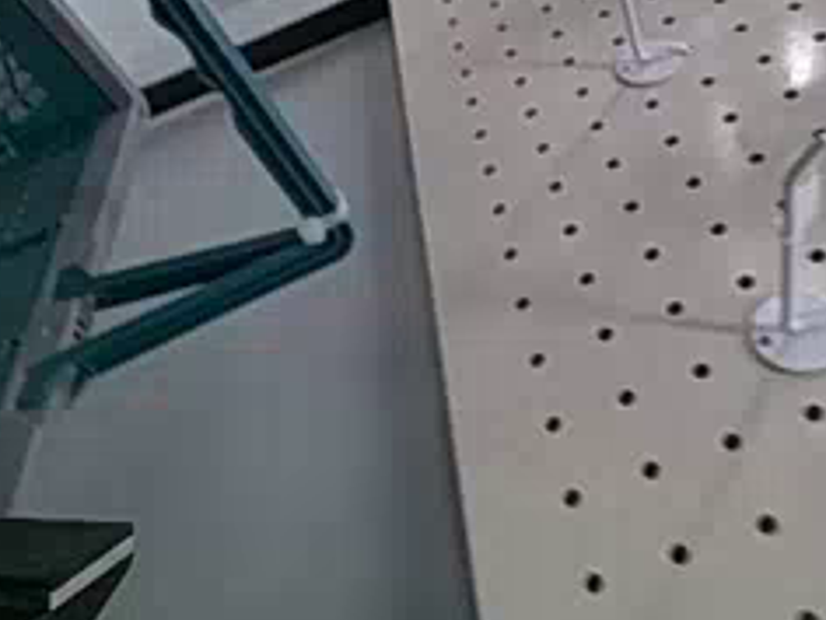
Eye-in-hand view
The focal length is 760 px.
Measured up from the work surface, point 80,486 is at 0.0 centimetres.
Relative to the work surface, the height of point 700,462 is 3.5 centimetres.
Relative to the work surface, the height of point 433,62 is 3.3 centimetres.
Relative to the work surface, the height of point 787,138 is 3.3 centimetres.
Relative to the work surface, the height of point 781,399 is 3.4 centimetres.
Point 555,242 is 3.4 centimetres above the work surface.
